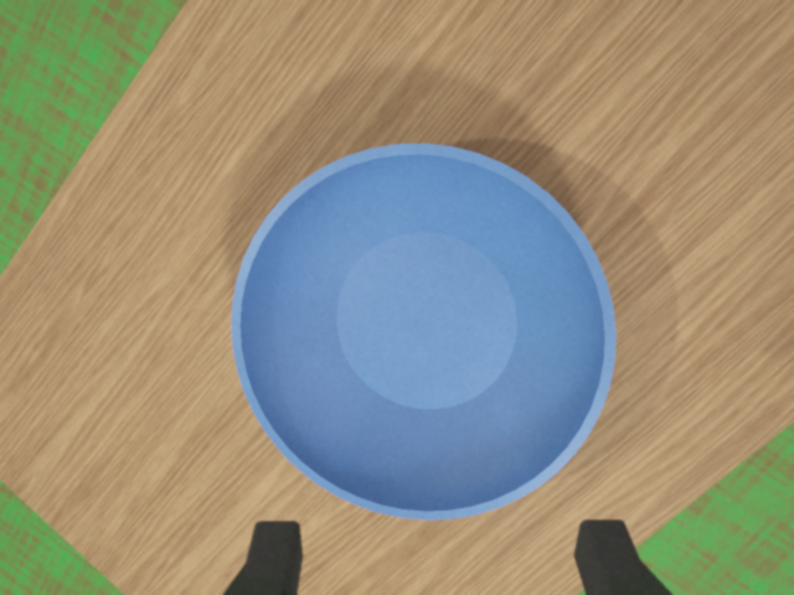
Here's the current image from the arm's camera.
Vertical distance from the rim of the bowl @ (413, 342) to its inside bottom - 0.039 m
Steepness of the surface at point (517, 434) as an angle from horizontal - 44 degrees
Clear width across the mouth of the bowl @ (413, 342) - 0.168 m
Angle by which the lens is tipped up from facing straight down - 15 degrees
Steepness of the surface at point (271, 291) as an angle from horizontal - 50 degrees
